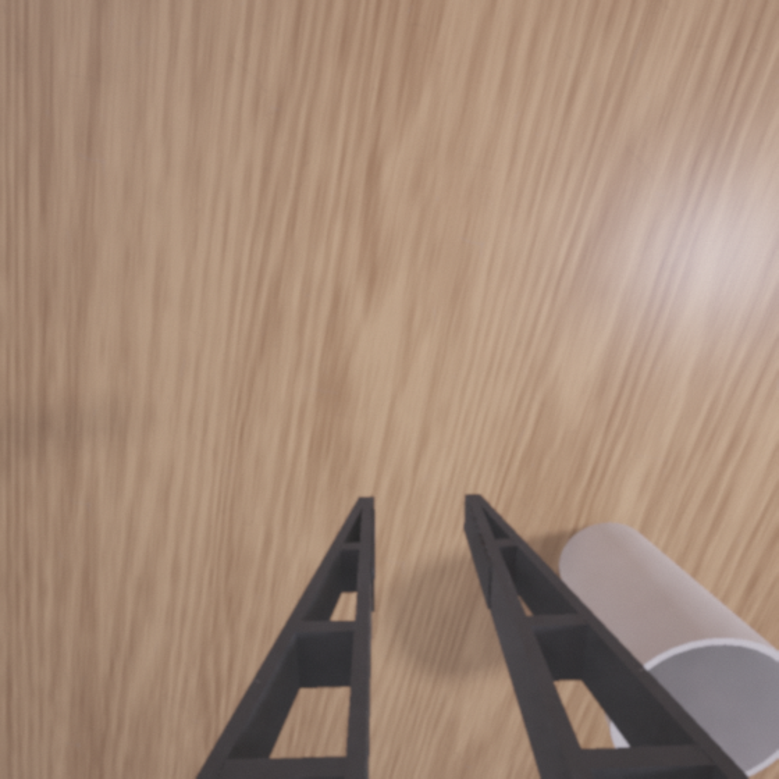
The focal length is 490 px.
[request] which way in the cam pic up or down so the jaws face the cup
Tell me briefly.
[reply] Down.
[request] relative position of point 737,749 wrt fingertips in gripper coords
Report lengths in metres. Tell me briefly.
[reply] Estimate: 0.150 meters to the right, 0.146 meters down and 0.043 meters forward.
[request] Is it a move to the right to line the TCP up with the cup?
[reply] Yes
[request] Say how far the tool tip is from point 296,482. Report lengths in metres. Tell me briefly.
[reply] I'd put it at 0.173 meters.
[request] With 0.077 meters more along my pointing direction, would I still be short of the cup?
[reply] No
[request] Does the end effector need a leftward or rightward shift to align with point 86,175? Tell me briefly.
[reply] Left, no doubt.
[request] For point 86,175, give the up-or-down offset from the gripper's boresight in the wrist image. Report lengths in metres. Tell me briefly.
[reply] That's 0.108 meters up, gripper frame.
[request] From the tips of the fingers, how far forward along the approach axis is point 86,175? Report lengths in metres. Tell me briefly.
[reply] 0.152 meters forward.
